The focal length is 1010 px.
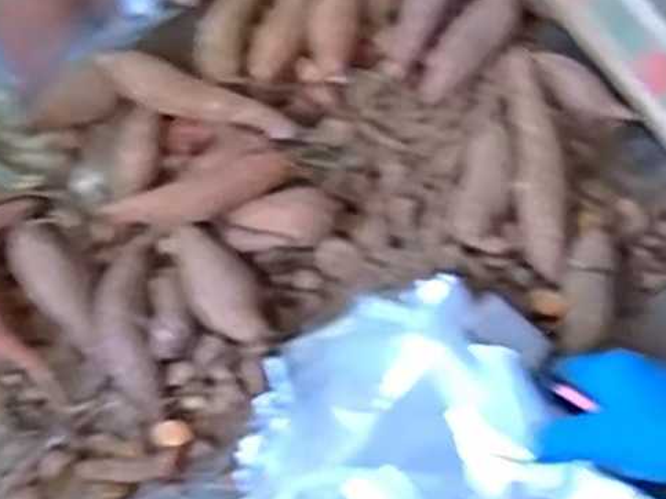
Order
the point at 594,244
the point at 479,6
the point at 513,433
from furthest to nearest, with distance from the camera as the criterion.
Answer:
the point at 479,6
the point at 594,244
the point at 513,433

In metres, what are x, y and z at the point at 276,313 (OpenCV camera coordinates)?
(-0.034, 0.039, 0.611)

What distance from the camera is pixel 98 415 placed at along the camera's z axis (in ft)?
1.902

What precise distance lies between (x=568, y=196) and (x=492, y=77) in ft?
0.327

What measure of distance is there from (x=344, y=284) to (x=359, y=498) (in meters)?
0.145

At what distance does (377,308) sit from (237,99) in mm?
174

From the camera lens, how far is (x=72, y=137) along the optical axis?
26.48 inches

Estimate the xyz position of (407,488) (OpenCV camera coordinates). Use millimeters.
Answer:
(40, 129, 544)

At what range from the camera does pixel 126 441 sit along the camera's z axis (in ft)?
1.890

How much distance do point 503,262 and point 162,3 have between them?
29.3 cm

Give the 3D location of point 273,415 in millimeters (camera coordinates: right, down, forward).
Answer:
(-33, 93, 564)

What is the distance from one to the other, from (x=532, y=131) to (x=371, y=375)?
20.1 centimetres

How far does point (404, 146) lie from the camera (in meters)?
0.680

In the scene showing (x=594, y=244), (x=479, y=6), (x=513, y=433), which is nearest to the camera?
(x=513, y=433)

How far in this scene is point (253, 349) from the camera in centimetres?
59.0

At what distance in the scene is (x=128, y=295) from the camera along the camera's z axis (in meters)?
0.617

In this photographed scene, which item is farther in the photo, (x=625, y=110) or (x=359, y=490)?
(x=625, y=110)

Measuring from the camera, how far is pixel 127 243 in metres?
0.634

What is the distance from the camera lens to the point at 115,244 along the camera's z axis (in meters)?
0.642

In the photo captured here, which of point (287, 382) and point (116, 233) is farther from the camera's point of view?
point (116, 233)

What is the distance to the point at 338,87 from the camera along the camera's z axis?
0.698 metres

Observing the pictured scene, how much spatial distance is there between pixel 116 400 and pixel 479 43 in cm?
32.9

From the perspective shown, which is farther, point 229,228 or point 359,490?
point 229,228
